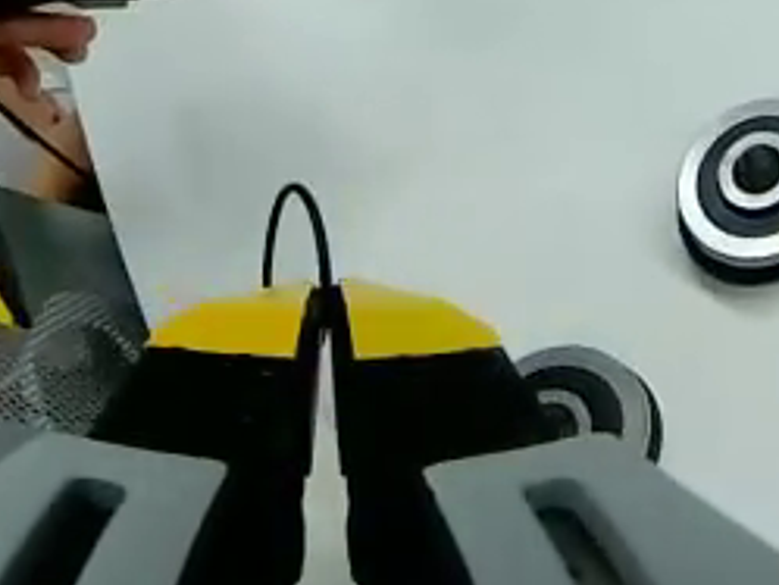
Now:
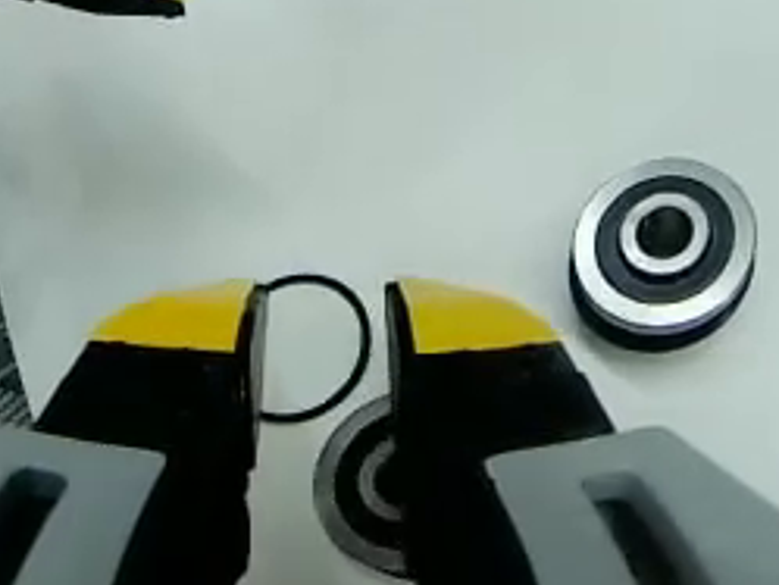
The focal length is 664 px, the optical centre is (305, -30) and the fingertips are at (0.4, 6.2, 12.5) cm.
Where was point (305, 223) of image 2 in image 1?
[428, 209]
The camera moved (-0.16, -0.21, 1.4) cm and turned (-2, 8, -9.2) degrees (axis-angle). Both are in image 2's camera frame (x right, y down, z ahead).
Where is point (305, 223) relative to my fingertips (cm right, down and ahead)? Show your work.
Match in image 1: (428, 209)
Lens distortion: too large to triangulate
Depth ~ 18.6 cm
Right of the camera ~ 0.0 cm
Down from the camera ~ 7.5 cm
Offset = (right, down, depth) - fingertips = (0.0, 7.5, 18.6) - (0.4, 6.2, 12.5) = (-0.4, 1.3, 6.1) cm
Between the fingers? no
